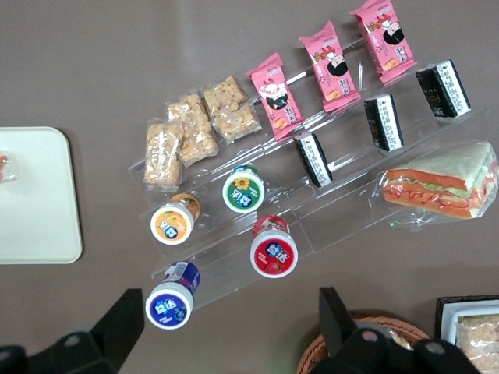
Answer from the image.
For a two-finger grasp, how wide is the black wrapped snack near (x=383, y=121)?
Close to 4.0 centimeters.
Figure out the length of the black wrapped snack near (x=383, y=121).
I'd guess 7.5 centimeters.
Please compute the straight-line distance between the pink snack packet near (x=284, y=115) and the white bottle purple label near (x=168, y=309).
~32.3 centimeters
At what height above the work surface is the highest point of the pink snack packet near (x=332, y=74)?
Its top is 6.9 centimeters up.
